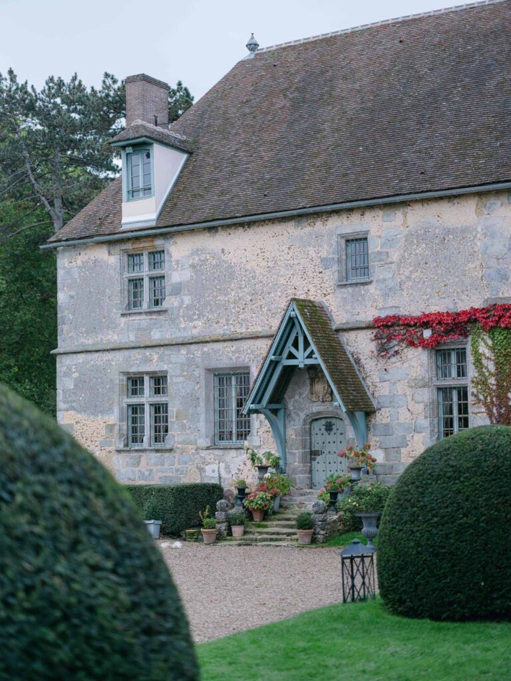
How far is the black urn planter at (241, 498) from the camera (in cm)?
1734.4
